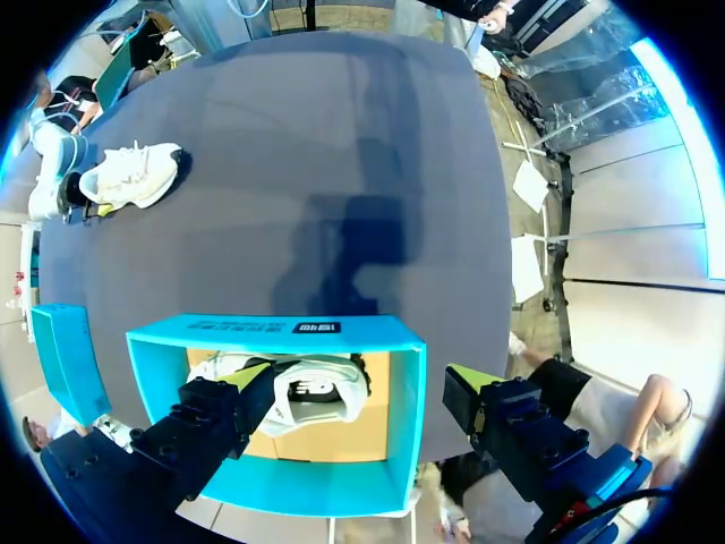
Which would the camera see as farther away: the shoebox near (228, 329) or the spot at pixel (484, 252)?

The spot at pixel (484, 252)

